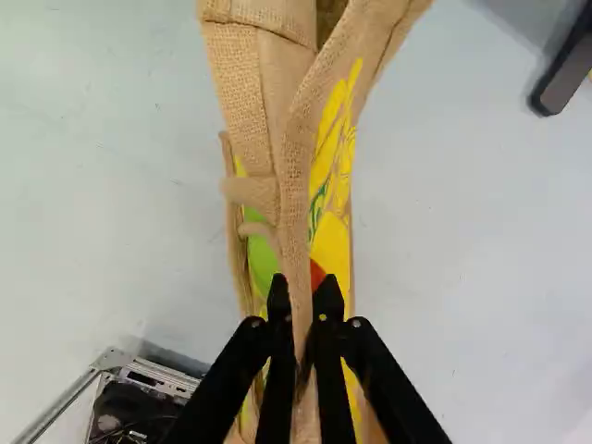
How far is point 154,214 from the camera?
1.606 feet

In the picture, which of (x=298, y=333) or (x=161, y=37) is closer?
(x=298, y=333)

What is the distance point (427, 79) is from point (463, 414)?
92.2 cm

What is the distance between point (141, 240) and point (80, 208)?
144 mm

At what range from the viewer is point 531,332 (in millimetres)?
603

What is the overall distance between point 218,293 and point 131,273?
20.6 centimetres

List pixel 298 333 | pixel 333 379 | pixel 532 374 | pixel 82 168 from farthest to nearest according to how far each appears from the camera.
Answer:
pixel 532 374 > pixel 82 168 > pixel 298 333 > pixel 333 379

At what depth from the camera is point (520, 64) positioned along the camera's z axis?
454mm

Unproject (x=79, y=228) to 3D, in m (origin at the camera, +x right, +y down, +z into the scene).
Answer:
(-0.507, -0.005, 0.490)

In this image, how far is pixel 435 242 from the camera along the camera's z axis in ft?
1.746

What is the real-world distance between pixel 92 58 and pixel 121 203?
0.287 metres

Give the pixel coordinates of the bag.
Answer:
[335,199]

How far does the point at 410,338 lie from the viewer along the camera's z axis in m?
0.587

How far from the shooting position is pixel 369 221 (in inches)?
20.22

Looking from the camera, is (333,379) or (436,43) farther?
(436,43)

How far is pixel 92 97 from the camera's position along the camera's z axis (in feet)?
1.424

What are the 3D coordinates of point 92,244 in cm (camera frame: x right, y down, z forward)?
(-48.3, 3.3, 49.9)

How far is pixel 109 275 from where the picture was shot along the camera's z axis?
516 mm
